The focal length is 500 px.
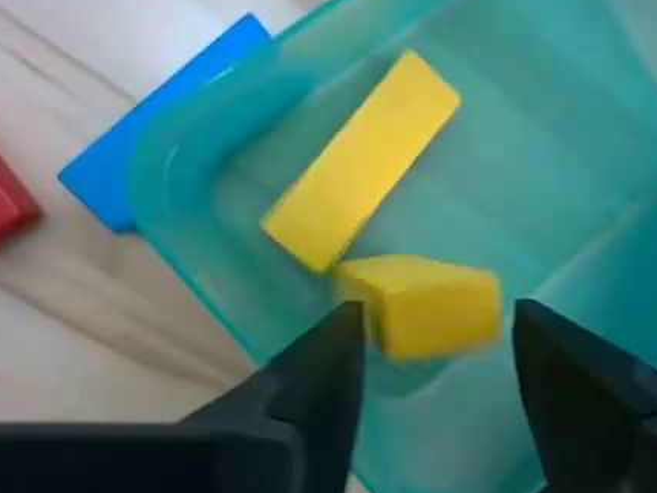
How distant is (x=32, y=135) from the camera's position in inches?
6.58

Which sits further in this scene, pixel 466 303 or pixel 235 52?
pixel 235 52

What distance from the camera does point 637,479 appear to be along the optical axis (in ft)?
0.19

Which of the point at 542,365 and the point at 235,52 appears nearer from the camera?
the point at 542,365

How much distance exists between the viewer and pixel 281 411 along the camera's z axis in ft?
0.21

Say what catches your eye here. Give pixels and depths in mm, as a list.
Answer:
- green tray (627, 129): 190 mm
- yellow bar (359, 159): 160 mm

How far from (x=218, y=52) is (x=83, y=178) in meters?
0.06

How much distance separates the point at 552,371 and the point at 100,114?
0.510ft

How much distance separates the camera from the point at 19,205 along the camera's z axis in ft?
0.51

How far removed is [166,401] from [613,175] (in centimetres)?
19.1

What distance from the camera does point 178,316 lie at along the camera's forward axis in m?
0.18

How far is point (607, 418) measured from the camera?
6.3 cm

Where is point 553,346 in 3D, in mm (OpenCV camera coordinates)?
(37, 17, 78)

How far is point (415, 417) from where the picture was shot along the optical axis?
0.19 m

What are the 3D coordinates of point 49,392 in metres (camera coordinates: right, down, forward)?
(-0.090, 0.048, 0.174)

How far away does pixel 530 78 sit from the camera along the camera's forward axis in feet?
0.60

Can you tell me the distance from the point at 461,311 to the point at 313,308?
81 mm
